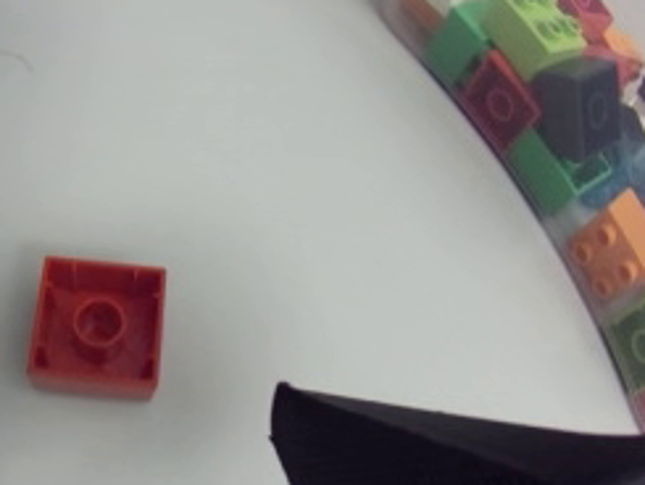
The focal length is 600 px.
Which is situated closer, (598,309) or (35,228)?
(35,228)

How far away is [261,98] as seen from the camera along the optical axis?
0.217 metres

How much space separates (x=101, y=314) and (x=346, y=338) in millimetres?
76

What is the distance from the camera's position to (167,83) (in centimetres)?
20.7

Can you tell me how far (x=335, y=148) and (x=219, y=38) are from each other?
0.064 m

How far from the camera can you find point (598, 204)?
208 millimetres

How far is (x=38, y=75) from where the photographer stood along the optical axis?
19.0 cm

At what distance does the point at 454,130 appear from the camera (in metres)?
0.245

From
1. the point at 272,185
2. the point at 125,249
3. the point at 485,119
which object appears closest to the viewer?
the point at 125,249

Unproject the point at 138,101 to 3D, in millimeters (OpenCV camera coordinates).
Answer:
(-63, -50, 199)

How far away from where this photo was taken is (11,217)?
0.163 meters

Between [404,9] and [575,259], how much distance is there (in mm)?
125

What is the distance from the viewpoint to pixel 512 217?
23.4cm

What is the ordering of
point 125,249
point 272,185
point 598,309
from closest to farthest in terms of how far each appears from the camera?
1. point 125,249
2. point 272,185
3. point 598,309

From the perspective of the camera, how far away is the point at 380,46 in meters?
0.256

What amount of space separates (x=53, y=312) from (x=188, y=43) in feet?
0.408

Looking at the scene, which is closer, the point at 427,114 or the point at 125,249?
the point at 125,249

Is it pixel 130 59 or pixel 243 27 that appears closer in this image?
pixel 130 59

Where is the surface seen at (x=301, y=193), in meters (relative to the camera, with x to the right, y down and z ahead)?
(-0.007, -0.016, 0.203)

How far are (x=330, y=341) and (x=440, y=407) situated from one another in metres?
0.043

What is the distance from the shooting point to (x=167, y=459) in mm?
150

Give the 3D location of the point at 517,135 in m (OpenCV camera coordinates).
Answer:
(0.081, -0.041, 0.231)
